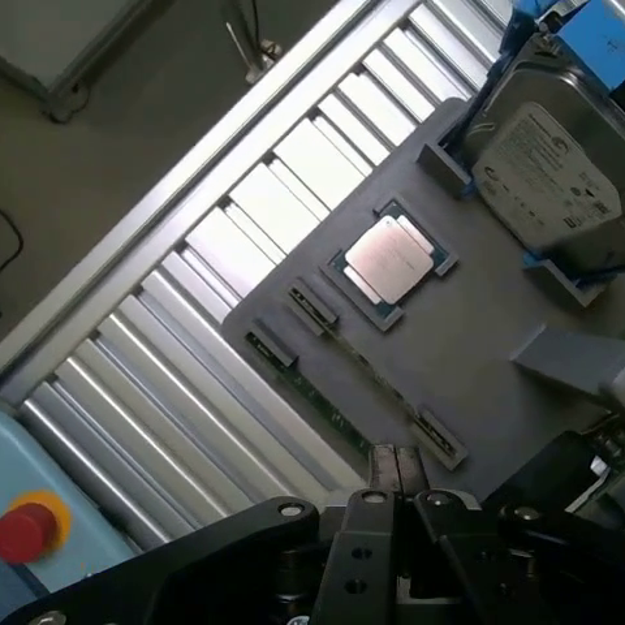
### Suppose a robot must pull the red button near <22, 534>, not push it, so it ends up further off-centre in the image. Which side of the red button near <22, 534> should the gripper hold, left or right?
left

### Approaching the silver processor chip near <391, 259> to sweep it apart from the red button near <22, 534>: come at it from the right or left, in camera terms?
left

